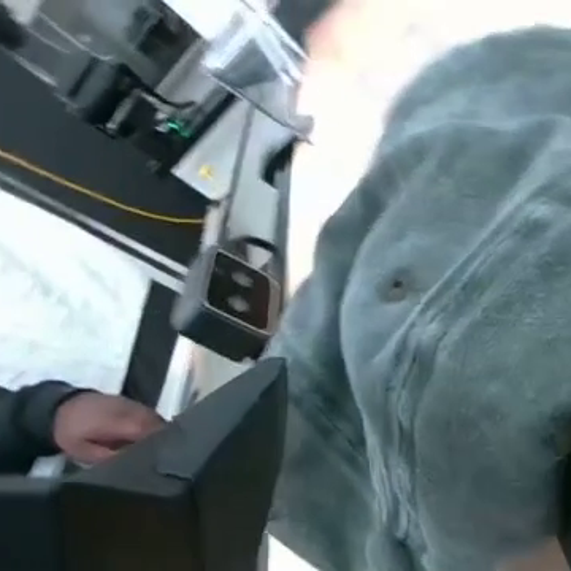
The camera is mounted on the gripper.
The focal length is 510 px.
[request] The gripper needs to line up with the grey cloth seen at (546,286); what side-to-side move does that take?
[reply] right: 2 centimeters
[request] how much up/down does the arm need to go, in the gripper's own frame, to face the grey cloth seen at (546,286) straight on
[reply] up: 3 centimeters
